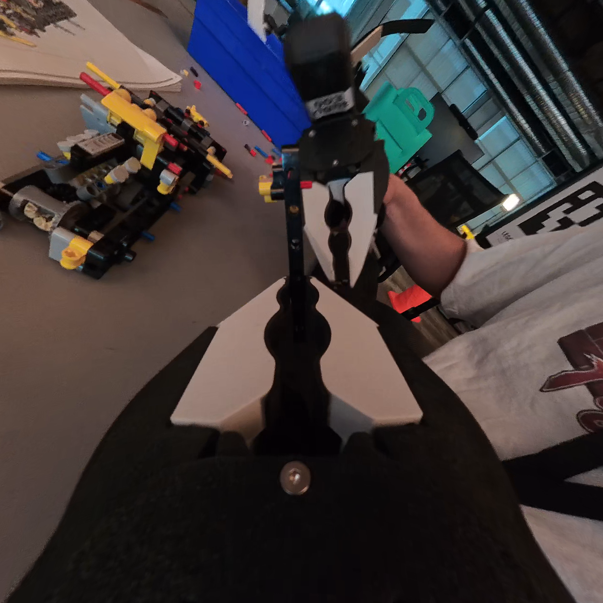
- For this image, determine the depth of the blue bin at (235, 65).
- 43 cm
- Say the depth of the lego beam at (293, 228).
- 13 cm
- From this vantage point, how far off is the half-built lego model at (107, 182)?
- 16 cm
- Order the surface at (167, 144) and the open instruction booklet at (81, 42) by distance to the camera: which is closest?
- the surface at (167, 144)
- The surface at (517, 107) closer than the surface at (218, 170)? (yes/no)
- no
- closest to cam between the surface at (451, 401) and the surface at (317, 204)?
- the surface at (451, 401)
